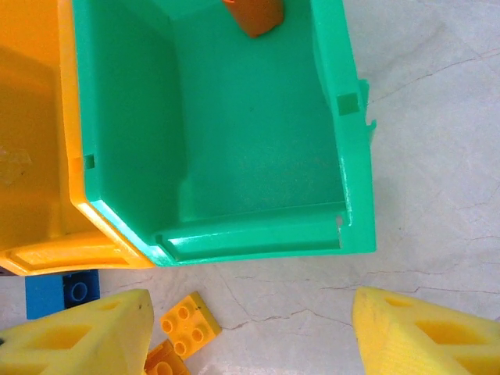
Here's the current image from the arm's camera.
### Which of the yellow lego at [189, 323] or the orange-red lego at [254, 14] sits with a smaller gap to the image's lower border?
The yellow lego

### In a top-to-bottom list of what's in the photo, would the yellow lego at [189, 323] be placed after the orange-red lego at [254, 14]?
Yes

